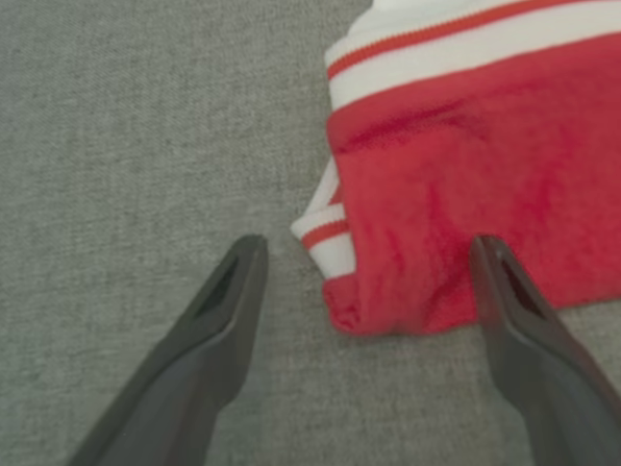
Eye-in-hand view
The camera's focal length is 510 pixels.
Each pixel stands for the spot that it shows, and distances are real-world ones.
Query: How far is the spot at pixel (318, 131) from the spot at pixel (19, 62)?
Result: About 10.0 cm.
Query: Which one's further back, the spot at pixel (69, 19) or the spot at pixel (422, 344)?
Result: The spot at pixel (69, 19).
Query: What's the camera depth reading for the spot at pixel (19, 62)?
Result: About 15.9 cm.
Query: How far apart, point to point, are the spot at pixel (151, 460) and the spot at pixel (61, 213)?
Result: About 8.4 cm.
